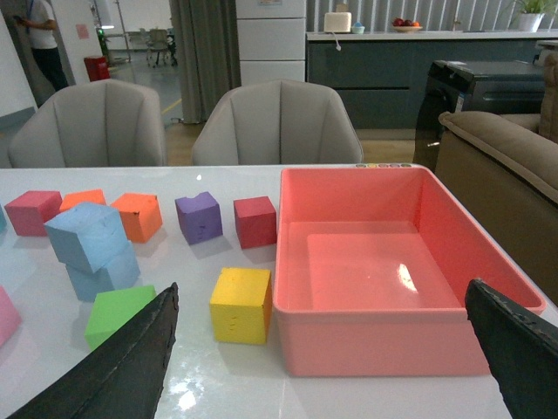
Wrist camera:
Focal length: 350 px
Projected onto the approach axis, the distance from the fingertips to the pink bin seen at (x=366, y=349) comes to 15.0 cm.
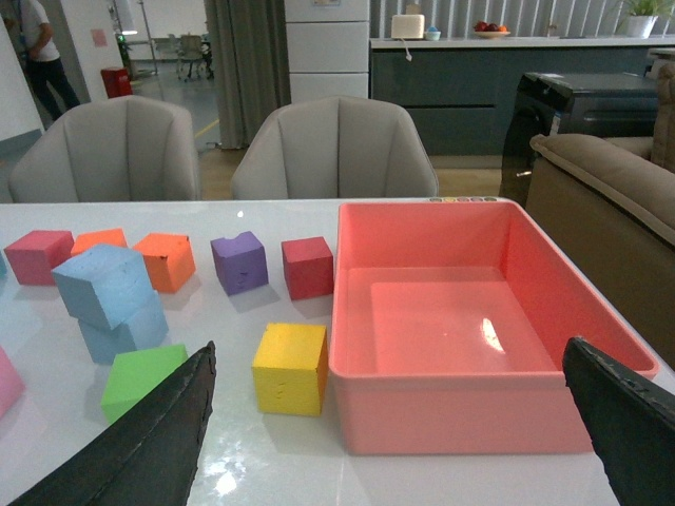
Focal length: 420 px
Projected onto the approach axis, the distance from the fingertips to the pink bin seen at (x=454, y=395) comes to 14.6 cm.
